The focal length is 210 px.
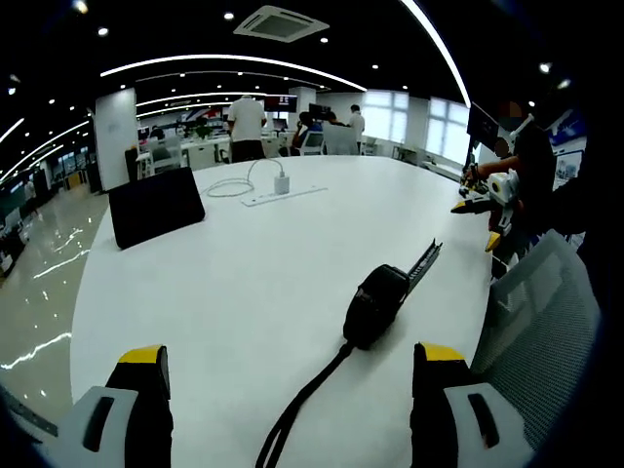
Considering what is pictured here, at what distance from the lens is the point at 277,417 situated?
14.6 centimetres

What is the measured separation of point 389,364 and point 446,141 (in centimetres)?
594.9

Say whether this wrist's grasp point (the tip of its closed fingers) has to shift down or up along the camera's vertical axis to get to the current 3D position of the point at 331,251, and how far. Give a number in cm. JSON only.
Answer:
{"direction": "up", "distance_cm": 5.2}

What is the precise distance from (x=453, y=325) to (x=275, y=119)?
4081mm

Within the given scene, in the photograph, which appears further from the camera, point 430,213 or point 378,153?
point 378,153

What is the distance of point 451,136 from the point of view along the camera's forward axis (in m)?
3.733

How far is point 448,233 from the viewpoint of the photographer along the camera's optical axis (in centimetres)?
48.9

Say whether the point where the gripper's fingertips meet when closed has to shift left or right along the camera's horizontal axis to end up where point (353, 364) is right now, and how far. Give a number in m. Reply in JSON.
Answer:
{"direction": "right", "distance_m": 0.054}

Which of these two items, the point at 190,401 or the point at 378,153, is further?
the point at 378,153

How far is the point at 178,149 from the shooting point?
2.276 m

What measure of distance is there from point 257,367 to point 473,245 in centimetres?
61.0

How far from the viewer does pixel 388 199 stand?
671 millimetres

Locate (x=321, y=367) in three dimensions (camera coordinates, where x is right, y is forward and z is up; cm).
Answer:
(2.1, 19.7, -12.9)

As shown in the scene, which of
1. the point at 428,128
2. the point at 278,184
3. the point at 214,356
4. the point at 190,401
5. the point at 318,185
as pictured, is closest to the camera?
the point at 190,401

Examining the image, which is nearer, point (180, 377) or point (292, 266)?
point (180, 377)

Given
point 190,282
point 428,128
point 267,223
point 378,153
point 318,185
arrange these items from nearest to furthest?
point 190,282 < point 267,223 < point 318,185 < point 428,128 < point 378,153

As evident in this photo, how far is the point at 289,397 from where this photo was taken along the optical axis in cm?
16.6

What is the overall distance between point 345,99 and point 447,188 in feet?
21.302

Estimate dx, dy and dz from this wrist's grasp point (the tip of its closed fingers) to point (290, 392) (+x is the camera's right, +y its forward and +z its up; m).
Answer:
(-0.015, 0.056, -0.086)

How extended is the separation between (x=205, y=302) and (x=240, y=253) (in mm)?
121

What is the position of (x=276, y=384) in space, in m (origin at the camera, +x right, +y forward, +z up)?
(-0.026, 0.177, -0.139)

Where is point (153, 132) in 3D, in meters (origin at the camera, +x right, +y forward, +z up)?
(-3.925, 3.811, 3.059)

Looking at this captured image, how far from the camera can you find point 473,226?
22.11 inches

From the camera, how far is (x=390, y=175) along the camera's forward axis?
102.8cm

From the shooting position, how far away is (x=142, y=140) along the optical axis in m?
3.882

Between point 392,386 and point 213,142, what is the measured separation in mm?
3428

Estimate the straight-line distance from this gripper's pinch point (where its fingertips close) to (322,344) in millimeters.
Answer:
121
